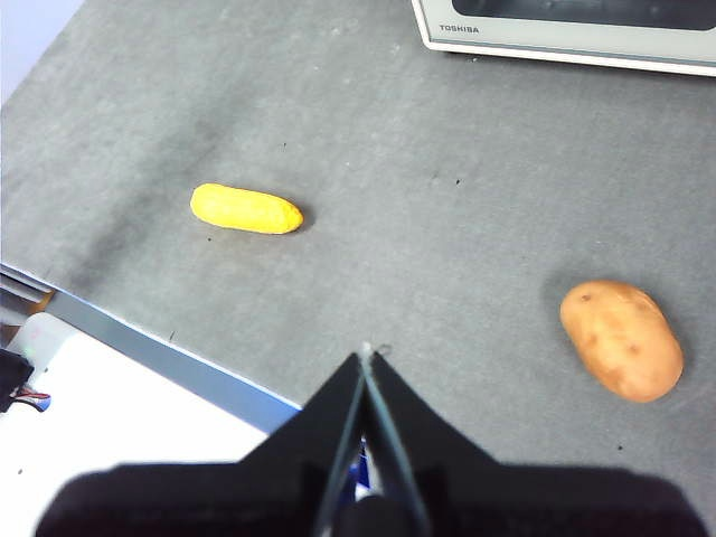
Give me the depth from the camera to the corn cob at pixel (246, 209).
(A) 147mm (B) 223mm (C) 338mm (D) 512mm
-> (D)
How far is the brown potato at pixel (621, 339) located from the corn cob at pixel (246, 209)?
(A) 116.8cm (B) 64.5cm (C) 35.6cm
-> (C)
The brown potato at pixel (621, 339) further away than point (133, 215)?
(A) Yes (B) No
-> (B)
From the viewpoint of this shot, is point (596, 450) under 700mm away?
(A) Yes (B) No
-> (A)
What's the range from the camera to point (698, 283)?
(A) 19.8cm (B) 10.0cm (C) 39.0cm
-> (C)
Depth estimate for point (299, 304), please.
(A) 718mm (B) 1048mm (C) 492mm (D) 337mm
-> (C)
